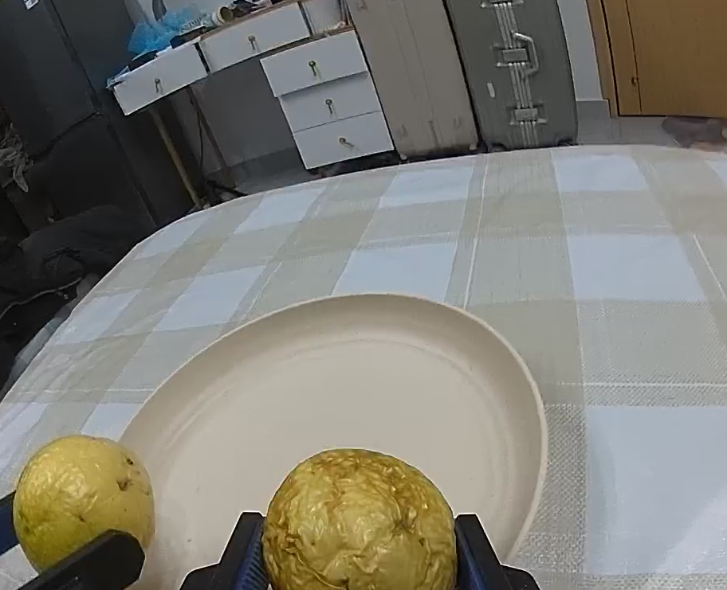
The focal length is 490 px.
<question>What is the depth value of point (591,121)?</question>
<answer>1925 millimeters.</answer>
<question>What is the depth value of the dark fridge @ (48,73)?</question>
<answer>1694 millimeters.</answer>
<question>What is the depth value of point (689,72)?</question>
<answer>1675 millimeters.</answer>
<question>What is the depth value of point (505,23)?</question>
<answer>1388 millimeters.</answer>
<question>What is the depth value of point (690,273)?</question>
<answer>249 millimeters.</answer>
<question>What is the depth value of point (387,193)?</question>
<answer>453 millimeters.</answer>
